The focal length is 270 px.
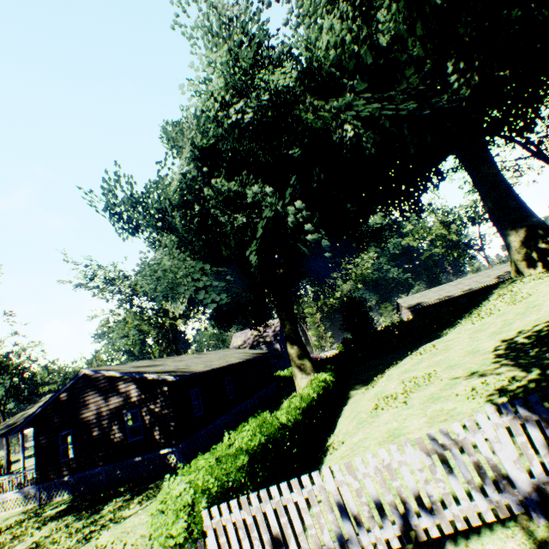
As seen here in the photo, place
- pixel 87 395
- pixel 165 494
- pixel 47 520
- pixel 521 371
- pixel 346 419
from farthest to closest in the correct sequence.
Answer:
pixel 87 395
pixel 47 520
pixel 346 419
pixel 521 371
pixel 165 494

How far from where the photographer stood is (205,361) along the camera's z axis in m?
22.1

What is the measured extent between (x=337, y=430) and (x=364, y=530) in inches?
305

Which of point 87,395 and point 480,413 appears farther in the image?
point 87,395

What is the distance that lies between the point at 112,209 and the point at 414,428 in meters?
17.5

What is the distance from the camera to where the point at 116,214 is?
15492 millimetres

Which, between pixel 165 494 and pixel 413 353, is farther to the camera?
pixel 413 353

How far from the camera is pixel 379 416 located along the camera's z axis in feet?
29.8

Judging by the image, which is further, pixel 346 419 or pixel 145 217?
pixel 145 217

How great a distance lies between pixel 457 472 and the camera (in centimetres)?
511

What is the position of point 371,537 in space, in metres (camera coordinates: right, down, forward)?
(1.47, 3.98, 4.16)

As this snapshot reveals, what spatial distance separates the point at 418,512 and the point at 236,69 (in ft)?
58.1

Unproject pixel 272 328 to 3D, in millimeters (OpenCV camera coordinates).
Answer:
(-451, 11267, 57688)

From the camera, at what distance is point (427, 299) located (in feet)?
145

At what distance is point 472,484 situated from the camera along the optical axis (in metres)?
3.94

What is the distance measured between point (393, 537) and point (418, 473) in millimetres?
988

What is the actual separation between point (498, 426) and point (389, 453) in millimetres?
3631

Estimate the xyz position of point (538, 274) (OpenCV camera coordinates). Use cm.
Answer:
(1426, 2, 1484)

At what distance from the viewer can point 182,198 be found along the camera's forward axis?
1712cm

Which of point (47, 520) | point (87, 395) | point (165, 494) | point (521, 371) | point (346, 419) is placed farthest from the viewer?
point (87, 395)

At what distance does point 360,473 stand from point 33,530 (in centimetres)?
1684

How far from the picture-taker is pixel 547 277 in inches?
547

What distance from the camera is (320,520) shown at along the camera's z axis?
171 inches
